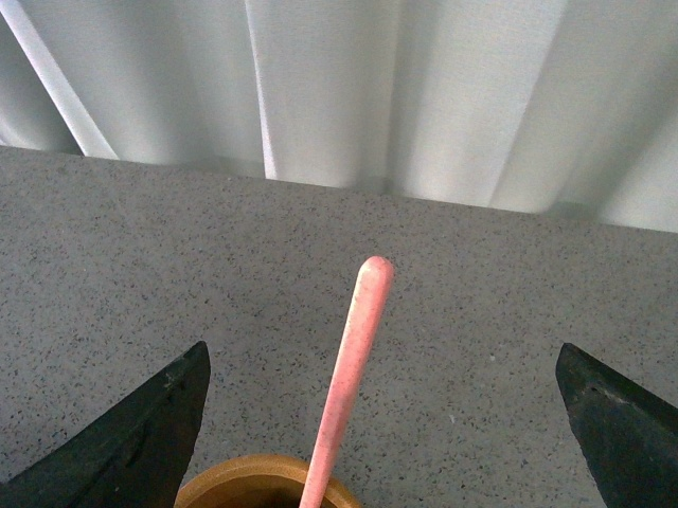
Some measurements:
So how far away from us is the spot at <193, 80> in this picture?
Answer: 0.39 m
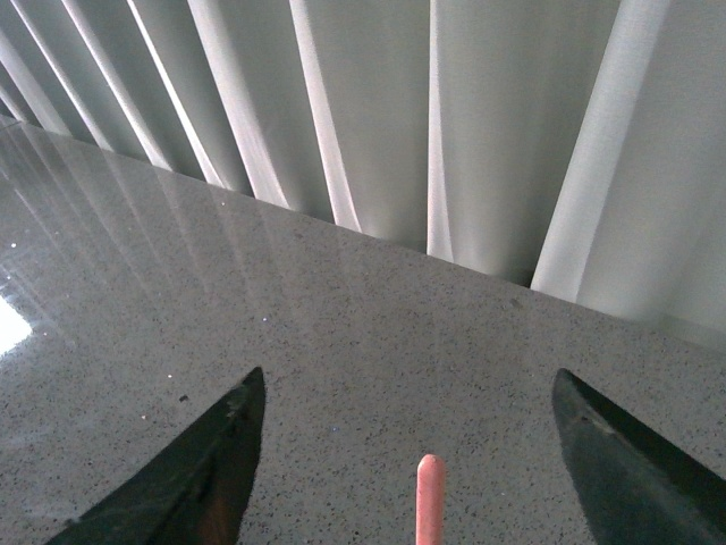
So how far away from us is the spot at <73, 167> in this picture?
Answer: 0.87 m
